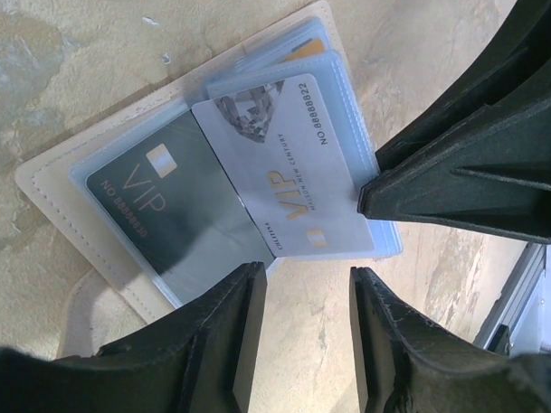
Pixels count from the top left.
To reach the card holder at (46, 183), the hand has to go left.
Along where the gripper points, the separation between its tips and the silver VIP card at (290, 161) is 0.04 m.
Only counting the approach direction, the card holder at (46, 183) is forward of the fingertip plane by 0.01 m.
